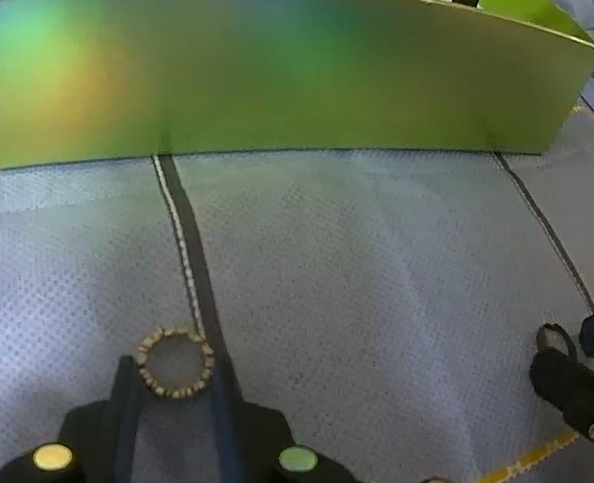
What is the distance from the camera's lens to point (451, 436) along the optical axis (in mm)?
135

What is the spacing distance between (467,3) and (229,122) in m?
0.146

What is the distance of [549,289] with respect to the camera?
0.600 feet

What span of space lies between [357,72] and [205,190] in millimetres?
72

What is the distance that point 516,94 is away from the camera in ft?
0.638

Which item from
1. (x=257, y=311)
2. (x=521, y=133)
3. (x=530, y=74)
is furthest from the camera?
(x=521, y=133)

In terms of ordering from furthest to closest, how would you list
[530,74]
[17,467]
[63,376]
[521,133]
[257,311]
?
[521,133] → [530,74] → [257,311] → [63,376] → [17,467]

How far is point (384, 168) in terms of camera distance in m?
0.197

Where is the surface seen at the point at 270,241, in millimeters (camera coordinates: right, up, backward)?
(-9, 0, -161)

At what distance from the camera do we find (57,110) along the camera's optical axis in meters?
0.140

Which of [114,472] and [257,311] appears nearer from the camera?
[114,472]

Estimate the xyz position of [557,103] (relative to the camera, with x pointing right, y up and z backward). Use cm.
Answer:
(13.8, 6.8, -20.7)

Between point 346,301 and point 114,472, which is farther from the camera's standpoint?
point 346,301

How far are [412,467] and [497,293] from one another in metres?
0.079

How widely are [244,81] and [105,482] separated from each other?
13.1 cm

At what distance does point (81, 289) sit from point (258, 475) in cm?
8.7

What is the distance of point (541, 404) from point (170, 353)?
5.28 inches

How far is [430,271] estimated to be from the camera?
0.562ft

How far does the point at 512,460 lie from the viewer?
0.442 feet

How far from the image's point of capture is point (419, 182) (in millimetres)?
199

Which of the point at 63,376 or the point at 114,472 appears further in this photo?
the point at 63,376

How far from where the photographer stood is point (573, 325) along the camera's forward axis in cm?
17.5

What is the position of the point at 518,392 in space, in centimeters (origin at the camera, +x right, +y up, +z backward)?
(8.4, -5.2, -15.0)
